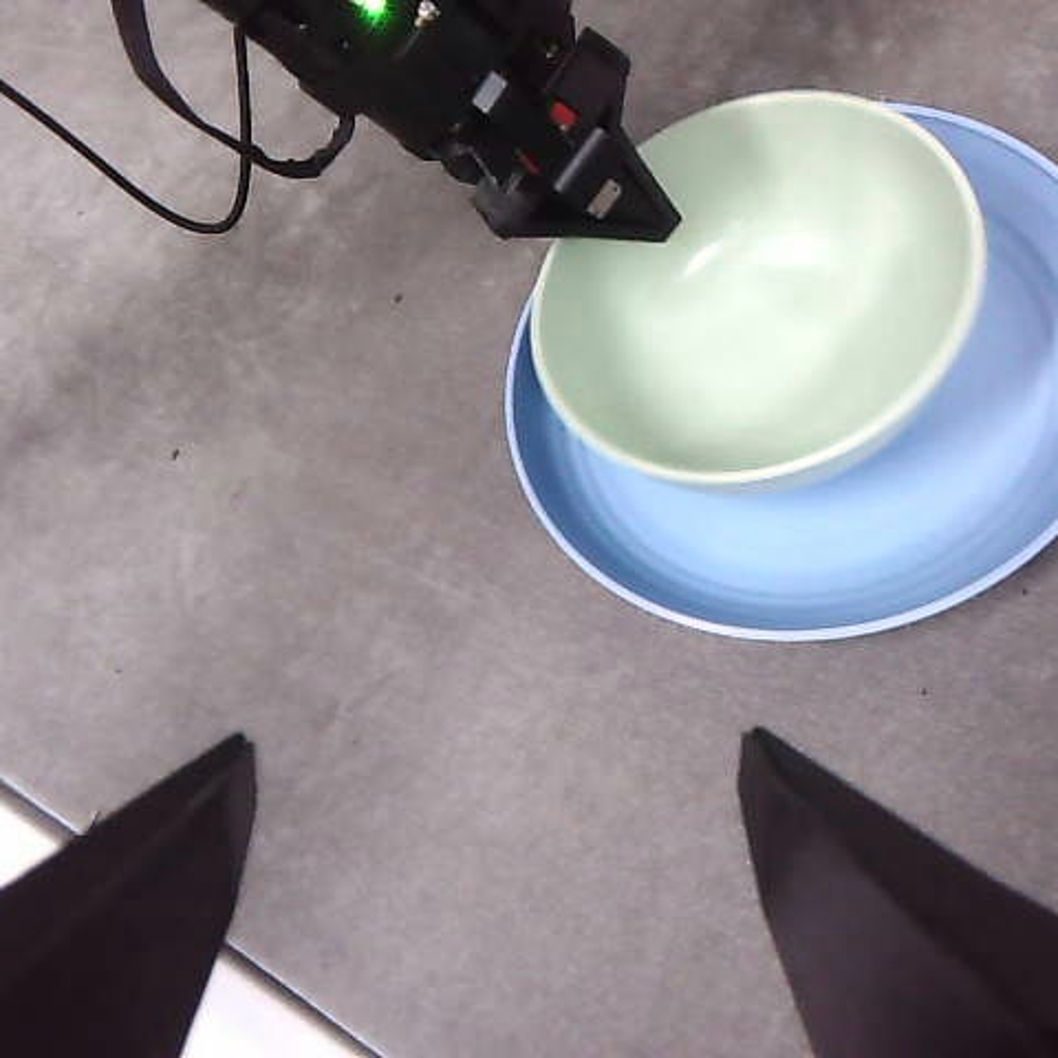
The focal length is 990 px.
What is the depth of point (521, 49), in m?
0.293
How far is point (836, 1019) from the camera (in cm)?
9.6
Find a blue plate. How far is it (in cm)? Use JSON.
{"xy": [876, 549], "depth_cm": 31.8}
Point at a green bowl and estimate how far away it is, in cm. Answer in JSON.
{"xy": [752, 351], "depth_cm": 36.2}
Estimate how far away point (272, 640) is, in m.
0.394
